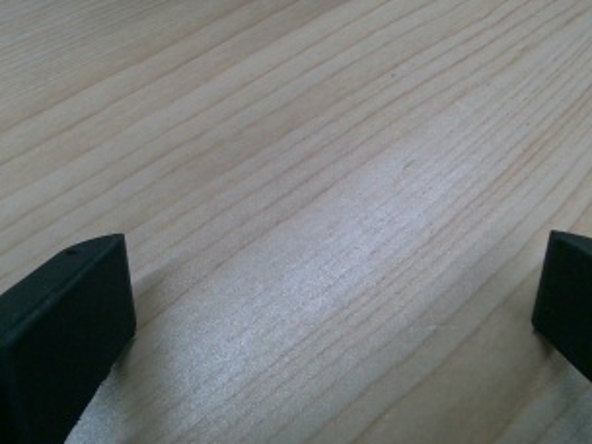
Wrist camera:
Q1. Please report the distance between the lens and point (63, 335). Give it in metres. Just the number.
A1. 0.057

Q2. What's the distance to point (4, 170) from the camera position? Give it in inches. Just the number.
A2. 4.1

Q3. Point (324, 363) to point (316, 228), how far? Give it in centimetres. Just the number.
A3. 3.0

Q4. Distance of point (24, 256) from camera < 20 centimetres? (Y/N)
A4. Y

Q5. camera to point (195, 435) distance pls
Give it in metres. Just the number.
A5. 0.077

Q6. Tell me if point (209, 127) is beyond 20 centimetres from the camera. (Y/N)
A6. N

